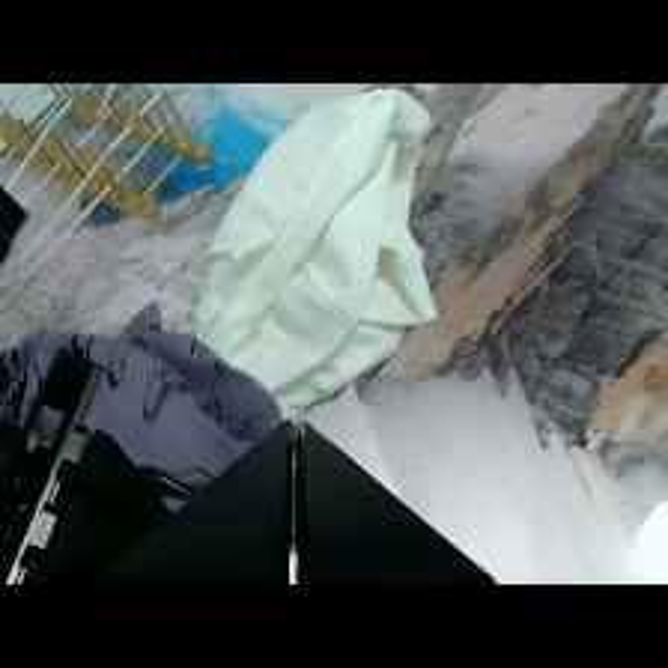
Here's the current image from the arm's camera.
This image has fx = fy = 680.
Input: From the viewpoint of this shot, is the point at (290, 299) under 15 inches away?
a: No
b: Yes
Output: a: No
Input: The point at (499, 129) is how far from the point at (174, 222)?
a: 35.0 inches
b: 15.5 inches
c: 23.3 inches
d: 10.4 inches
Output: b: 15.5 inches
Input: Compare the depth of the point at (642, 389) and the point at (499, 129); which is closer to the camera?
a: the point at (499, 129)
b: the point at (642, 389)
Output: b: the point at (642, 389)
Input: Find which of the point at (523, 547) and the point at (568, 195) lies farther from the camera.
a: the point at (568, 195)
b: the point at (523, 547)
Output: a: the point at (568, 195)
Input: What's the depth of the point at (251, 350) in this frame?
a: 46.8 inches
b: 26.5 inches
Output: b: 26.5 inches
